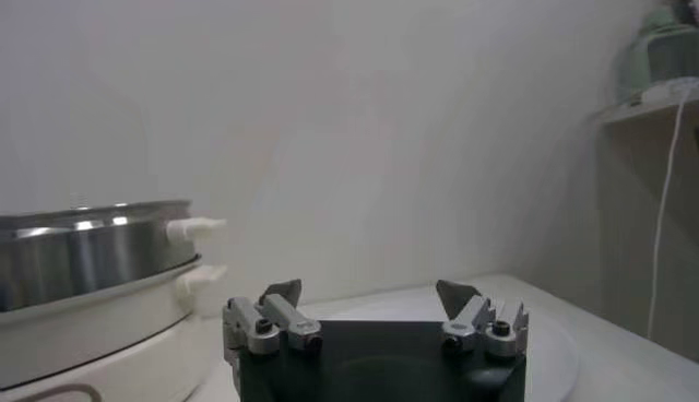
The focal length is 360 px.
How far into the scene is point (166,38), counting from the camera?
Options: 408 mm | 675 mm | 247 mm
=> 675 mm
How far back from the lens is point (468,87)?
Options: 1671 mm | 708 mm | 1088 mm
=> 708 mm
Between point (514,136) and point (443,108), what's the distance?
Options: 275 mm | 156 mm
=> 156 mm
